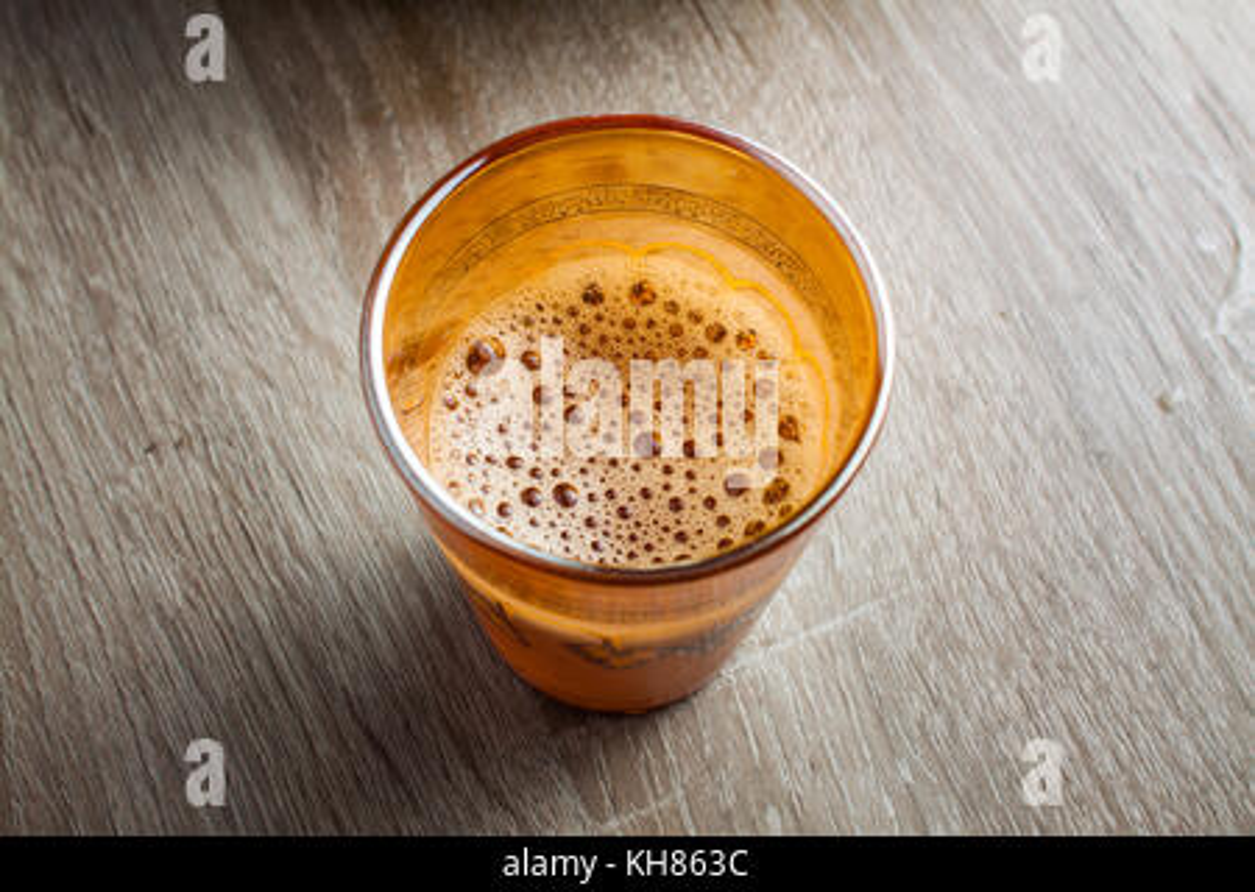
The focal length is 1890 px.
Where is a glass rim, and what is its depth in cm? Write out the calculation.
Position in the image: (539, 556)
Opposite edges: (361, 360), (891, 349)
Size in pixels = √((891 − 361)² + (360 − 349)²) = 530 px
Physical size ≈ 6.2 cm
Distance from the camera = focal length × physical size ÷ size in pixels = 1890 × 6.2 ÷ 530 = 22.1 cm
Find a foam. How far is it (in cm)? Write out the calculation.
Position in the image: (634, 480)
Opposite edges: (411, 419), (824, 425)
Size in pixels = √((824 − 411)² + (425 − 419)²) = 413 px
Physical size ≈ 5.5 cm
Distance from the camera = focal length × physical size ÷ size in pixels = 1890 × 5.5 ÷ 413 = 25.2 cm
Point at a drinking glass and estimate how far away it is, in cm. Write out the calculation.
Position in the image: (506, 243)
Opposite edges: (606, 706), (628, 115)
Size in pixels = √((628 − 606)² + (706 − 115)²) = 591 px
Physical size ≈ 7.5 cm
Distance from the camera = focal length × physical size ÷ size in pixels = 1890 × 7.5 ÷ 591 = 24.0 cm
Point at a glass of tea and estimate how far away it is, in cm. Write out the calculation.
Position in the image: (626, 388)
Opposite edges: (609, 706), (637, 115)
Size in pixels = √((637 − 609)² + (706 − 115)²) = 592 px
Physical size ≈ 7.8 cm
Distance from the camera = focal length × physical size ÷ size in pixels = 1890 × 7.8 ÷ 592 = 24.9 cm
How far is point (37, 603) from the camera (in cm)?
26.8
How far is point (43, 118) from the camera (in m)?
0.297
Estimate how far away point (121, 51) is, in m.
0.302
